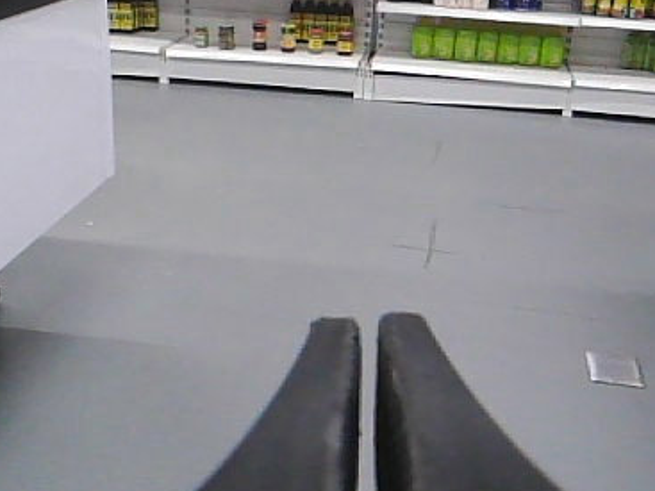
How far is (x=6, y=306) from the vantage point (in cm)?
211.0

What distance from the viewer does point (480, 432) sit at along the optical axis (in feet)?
0.294

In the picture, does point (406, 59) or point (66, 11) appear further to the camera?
point (406, 59)

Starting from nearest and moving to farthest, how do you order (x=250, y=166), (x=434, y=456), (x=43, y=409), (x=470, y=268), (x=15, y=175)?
1. (x=434, y=456)
2. (x=15, y=175)
3. (x=43, y=409)
4. (x=470, y=268)
5. (x=250, y=166)

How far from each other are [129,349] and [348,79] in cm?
222.1

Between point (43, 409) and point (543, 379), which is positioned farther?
point (543, 379)

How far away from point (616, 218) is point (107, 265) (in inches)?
60.50

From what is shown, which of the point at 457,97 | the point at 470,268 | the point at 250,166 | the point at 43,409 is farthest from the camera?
the point at 457,97

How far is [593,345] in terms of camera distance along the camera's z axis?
80.62 inches

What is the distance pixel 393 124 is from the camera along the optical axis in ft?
11.740

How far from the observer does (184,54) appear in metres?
3.953

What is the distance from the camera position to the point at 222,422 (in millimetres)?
1734

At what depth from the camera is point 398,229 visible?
260.5cm

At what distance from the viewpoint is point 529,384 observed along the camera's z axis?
1.887 metres

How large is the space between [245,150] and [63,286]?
1143mm

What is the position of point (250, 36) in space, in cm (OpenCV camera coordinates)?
(-36.8, -99.1, 413.4)

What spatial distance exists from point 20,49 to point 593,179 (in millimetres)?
2148

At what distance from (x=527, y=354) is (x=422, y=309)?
28.8 cm

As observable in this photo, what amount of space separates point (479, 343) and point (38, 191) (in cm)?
101.2

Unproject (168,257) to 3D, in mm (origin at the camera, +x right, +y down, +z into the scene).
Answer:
(-421, 31, 2371)

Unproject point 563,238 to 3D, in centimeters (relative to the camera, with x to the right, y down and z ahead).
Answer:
(69.5, -2.1, 260.1)

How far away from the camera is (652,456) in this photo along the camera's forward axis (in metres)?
1.692

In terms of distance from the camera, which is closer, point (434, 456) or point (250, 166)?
point (434, 456)
